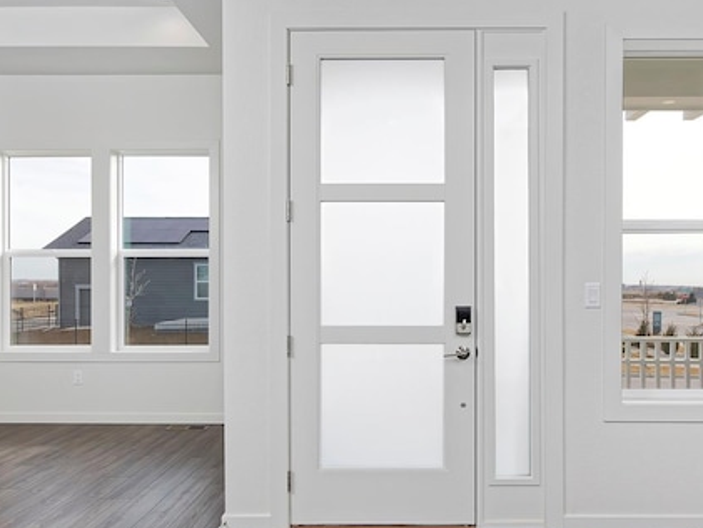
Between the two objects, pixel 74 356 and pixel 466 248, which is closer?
pixel 466 248

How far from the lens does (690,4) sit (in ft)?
9.51

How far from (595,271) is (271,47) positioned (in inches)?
75.6

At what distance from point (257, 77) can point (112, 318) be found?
3159mm

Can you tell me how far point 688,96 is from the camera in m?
3.20

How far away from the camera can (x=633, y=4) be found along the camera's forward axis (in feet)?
9.58

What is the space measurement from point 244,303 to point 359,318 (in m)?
0.57

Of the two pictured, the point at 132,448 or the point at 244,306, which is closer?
the point at 244,306

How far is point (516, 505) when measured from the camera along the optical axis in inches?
112

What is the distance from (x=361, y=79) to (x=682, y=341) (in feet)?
7.45

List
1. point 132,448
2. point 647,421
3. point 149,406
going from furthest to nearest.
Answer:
point 149,406 > point 132,448 > point 647,421

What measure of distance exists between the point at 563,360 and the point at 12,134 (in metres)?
4.96

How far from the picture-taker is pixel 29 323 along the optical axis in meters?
5.58

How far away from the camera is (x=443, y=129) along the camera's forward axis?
2.97m

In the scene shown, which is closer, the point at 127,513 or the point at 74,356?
the point at 127,513

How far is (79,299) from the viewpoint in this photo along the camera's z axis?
18.2ft

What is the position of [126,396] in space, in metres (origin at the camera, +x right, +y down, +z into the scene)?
(-1.95, 1.16, 5.34)

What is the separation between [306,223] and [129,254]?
3032 millimetres

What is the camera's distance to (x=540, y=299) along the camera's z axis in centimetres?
289

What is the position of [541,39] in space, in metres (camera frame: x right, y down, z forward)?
(0.93, -1.10, 2.94)

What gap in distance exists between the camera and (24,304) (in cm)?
559

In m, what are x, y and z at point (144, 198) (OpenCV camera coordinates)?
(-1.83, -0.58, 5.54)

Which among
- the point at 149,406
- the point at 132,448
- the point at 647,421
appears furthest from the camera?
the point at 149,406
